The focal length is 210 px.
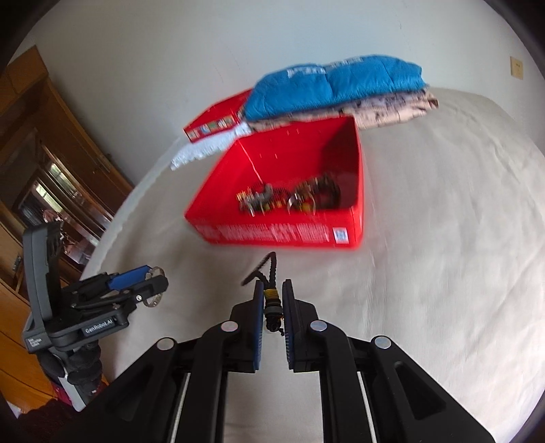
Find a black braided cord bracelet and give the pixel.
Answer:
(269,273)

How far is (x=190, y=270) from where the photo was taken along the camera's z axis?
321 mm

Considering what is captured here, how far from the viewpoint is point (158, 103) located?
0.799 meters

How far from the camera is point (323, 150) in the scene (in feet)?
1.247

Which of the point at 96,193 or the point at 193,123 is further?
the point at 96,193

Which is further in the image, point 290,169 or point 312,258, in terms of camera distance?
point 290,169

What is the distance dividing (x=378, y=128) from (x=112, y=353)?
71.1cm

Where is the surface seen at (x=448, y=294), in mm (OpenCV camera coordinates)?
(187, 66, 157)

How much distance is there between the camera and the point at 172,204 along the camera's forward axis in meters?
0.486

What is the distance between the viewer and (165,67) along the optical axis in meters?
0.626

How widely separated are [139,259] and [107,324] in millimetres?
340

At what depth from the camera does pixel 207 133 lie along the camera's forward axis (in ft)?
2.060

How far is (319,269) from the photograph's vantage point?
240 millimetres

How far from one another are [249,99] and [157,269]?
19.89 inches

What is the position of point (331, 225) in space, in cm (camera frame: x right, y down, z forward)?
(6.2, -0.7, 21.4)

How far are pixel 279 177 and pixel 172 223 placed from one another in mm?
257

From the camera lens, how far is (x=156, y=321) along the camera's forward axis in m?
0.281
